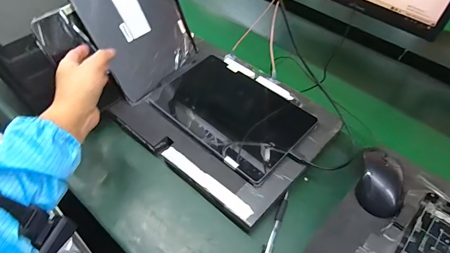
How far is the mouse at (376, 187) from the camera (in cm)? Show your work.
Opposite edges: (380, 148), (380, 218)
Real size ~ 10.2 cm
Size in pixels = 218 - 148 = 70 px
Focal length ~ 310 px
Distance from the camera = focal length * real size / size in pixels = 310 * 10.2 / 70 = 45.2 cm
